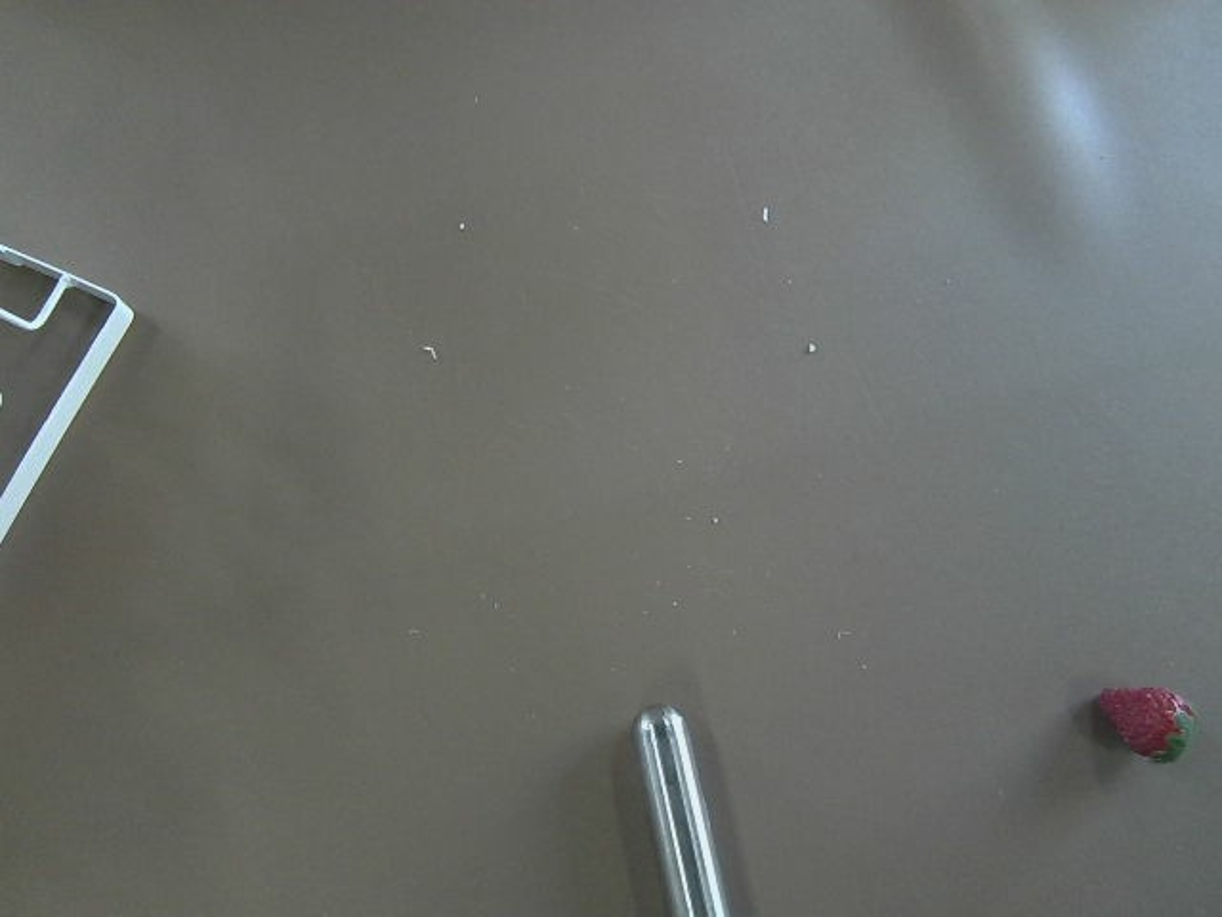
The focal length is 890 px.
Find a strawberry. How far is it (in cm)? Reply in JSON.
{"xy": [1152, 717], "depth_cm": 37.4}
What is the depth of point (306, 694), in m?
0.36
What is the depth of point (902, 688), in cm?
38.9
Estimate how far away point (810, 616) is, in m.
0.39
